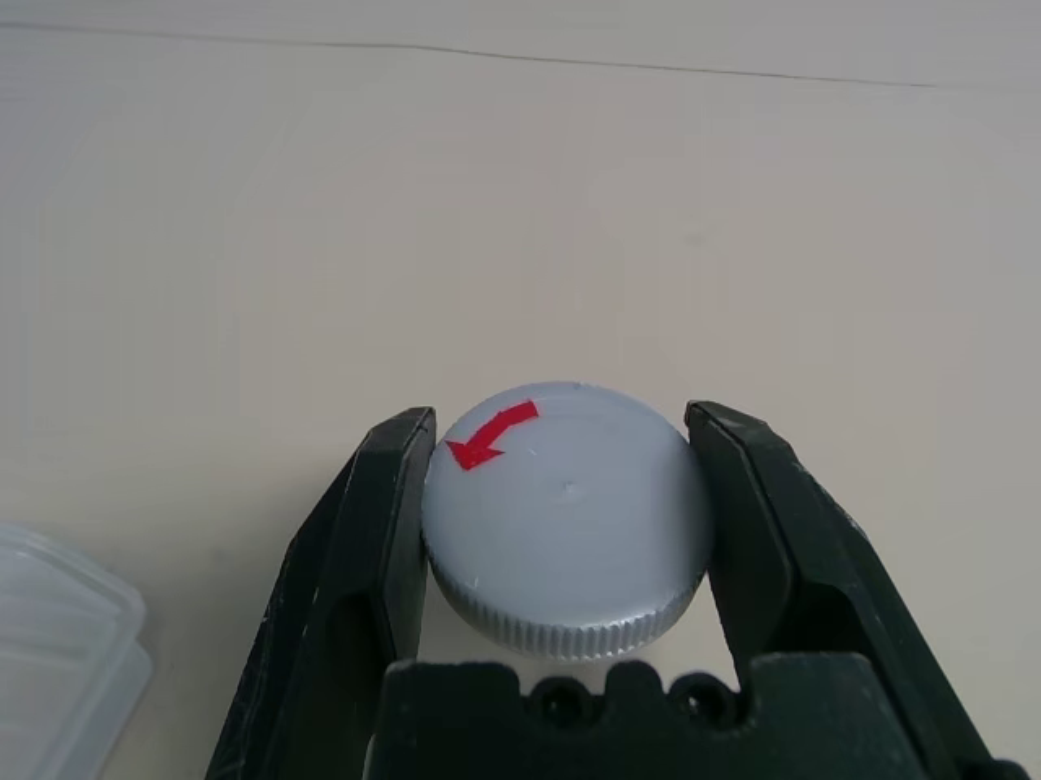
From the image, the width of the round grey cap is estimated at 4.8 cm.
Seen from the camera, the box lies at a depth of 14.6 cm.
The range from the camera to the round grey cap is 10.6 cm.
